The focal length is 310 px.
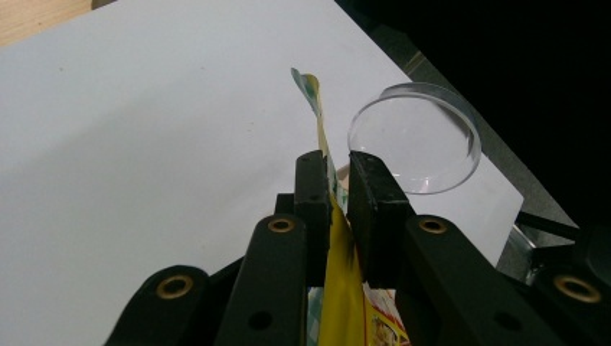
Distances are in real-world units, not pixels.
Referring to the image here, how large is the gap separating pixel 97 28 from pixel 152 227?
0.652 feet

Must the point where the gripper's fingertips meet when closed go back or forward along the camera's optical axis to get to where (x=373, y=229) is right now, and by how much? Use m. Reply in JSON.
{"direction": "back", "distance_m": 0.031}

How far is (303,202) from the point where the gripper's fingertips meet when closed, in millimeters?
33

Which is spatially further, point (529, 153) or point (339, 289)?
point (529, 153)

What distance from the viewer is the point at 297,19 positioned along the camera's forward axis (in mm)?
392

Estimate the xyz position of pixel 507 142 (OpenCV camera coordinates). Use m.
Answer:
(0.815, -0.126, 1.252)

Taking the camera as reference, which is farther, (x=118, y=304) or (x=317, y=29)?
(x=317, y=29)

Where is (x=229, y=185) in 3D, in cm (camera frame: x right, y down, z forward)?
(-7.1, 1.1, 29.4)

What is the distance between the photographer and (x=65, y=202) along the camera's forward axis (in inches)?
9.51

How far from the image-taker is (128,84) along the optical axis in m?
0.289

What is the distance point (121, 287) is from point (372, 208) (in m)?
0.236

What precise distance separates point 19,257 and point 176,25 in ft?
0.818

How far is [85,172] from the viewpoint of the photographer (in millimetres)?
253

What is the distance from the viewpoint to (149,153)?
276 mm

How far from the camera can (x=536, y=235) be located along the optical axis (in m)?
1.334

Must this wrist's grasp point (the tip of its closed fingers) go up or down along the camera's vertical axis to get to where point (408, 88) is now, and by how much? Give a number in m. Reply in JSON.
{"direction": "up", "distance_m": 0.050}

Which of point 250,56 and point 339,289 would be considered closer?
point 339,289

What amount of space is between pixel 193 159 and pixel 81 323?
0.149 meters

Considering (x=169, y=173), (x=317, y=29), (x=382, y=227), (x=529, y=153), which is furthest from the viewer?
(x=529, y=153)

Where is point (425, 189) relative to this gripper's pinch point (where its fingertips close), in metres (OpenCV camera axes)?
(0.072, 0.009, 0.101)

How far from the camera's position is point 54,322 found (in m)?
0.217

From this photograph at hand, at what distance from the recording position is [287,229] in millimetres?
73

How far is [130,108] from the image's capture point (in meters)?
0.282

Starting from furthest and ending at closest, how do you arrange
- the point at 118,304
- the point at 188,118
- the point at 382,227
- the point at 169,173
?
the point at 188,118
the point at 169,173
the point at 118,304
the point at 382,227

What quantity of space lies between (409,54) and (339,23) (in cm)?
102.2

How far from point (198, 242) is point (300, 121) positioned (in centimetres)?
16.5

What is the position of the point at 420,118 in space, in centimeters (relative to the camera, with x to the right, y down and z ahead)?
(6.9, -3.3, 18.8)
